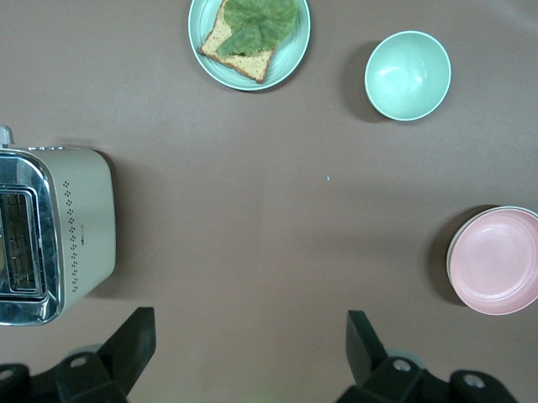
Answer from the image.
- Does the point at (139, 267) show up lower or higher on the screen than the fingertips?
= Higher.
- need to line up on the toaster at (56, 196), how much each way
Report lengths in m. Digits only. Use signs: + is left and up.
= (0.280, 0.049)
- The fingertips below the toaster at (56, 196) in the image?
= Yes.
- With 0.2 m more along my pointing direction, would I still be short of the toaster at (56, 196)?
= Yes.
